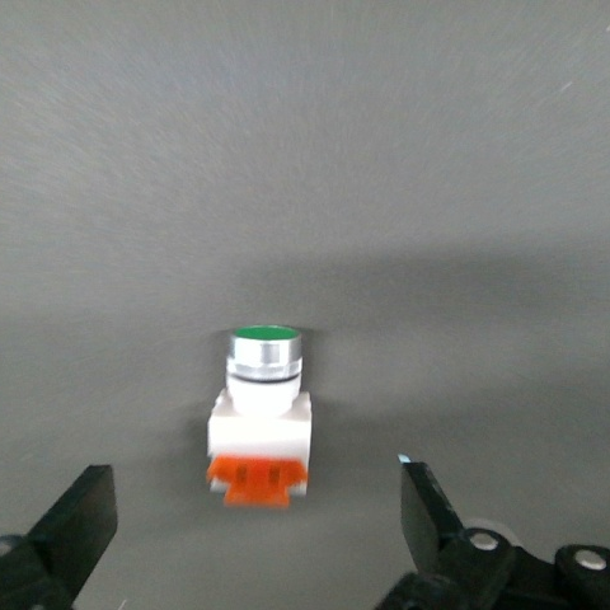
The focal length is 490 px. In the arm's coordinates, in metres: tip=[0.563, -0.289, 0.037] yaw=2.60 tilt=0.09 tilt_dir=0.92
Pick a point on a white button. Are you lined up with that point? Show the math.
White button: pixel (259, 413)
Where the gripper would land: (263, 468)
Gap right in the picture ≈ -0.001 m
Gap up in the picture ≈ 0.021 m
Picture right, in the arm's axes = (cos(yaw), sin(yaw)) = (cos(2.60), sin(2.60)) = (-0.857, 0.516)
Picture up, in the arm's axes = (-sin(yaw), cos(yaw)) = (-0.516, -0.857)
Move = gap right × picture right + gap up × picture up = -0.001 × (-0.857, 0.516) + 0.021 × (-0.516, -0.857) = (-0.010, -0.019) m
Target = tip + move = (0.563, -0.289) + (-0.010, -0.019) = (0.553, -0.308) m
Distance to move = √((-0.010)² + (-0.019)²) = 0.021 m
Lined up (within 0.02 m)? 0.021 ≥ 0.02, so no
